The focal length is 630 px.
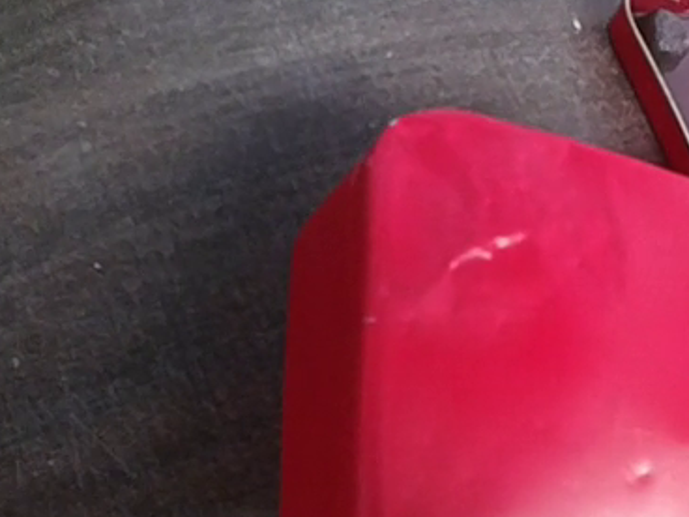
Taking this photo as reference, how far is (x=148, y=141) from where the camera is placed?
18.0cm

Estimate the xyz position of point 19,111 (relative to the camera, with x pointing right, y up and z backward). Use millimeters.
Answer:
(-96, 46, -169)

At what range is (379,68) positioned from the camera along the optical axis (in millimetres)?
214

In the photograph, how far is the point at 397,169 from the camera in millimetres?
127

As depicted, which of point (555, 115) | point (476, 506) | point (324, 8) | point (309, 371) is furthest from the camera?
point (555, 115)

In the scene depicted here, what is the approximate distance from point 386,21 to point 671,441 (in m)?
0.170

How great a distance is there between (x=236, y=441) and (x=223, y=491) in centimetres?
1.4

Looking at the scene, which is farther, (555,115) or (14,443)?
(555,115)

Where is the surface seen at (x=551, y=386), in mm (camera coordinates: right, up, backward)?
(42, -26, -122)

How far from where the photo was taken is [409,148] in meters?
0.130

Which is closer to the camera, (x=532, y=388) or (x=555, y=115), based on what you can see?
(x=532, y=388)

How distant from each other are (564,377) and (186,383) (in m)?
0.098

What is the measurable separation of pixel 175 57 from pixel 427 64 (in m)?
0.089

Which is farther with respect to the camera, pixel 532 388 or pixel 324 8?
pixel 324 8

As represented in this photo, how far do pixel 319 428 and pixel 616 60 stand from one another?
0.737 ft

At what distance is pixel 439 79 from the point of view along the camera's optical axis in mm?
221

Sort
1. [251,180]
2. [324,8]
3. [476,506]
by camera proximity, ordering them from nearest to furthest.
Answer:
[476,506], [251,180], [324,8]

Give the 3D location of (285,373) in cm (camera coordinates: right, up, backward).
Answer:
(-1.6, -3.1, -16.8)

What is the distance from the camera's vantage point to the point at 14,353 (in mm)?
151

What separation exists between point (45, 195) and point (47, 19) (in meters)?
0.061

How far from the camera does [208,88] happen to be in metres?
0.191

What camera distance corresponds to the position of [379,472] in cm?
10.7

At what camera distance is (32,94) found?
172 millimetres
